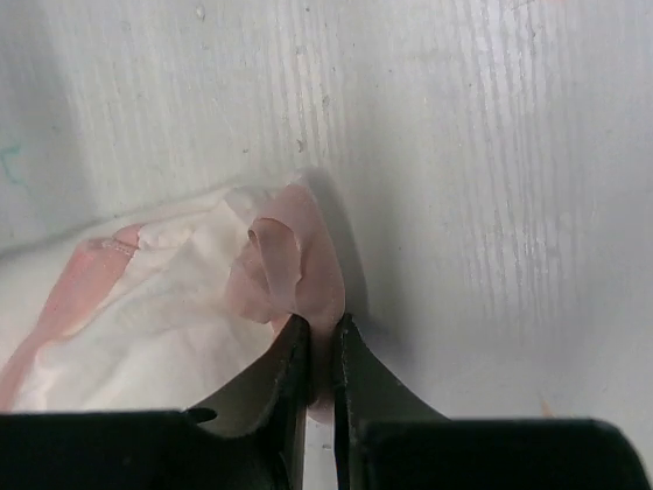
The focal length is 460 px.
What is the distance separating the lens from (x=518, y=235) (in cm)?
13.7

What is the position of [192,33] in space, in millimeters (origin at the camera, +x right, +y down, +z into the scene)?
(-41, -64, 140)

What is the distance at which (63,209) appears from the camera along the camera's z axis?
6.34 inches

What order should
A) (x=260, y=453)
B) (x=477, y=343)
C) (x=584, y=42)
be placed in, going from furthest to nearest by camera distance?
(x=477, y=343) > (x=584, y=42) > (x=260, y=453)

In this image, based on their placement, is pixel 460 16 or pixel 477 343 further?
pixel 477 343

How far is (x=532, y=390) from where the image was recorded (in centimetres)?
14.7

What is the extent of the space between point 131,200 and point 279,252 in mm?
59

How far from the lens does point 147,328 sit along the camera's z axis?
0.159 metres

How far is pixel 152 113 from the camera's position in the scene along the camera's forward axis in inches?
5.82

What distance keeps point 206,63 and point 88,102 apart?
0.043 m

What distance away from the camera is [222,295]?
0.151 meters

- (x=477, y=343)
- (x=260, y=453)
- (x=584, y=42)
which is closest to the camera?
(x=260, y=453)

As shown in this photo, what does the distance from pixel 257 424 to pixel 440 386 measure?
102 mm

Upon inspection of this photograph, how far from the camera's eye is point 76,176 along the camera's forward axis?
0.157 meters

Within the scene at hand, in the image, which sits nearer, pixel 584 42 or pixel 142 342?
pixel 584 42

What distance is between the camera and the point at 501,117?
13.0cm

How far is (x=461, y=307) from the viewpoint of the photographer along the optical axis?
0.476 ft

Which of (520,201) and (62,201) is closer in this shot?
(520,201)

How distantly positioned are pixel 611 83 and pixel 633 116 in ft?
0.037

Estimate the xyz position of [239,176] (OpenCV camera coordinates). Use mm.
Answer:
(-28, -22, 148)

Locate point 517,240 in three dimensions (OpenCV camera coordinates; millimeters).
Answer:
(59, -1, 137)

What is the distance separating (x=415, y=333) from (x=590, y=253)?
6.0cm

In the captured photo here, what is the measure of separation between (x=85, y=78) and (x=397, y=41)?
0.099 metres
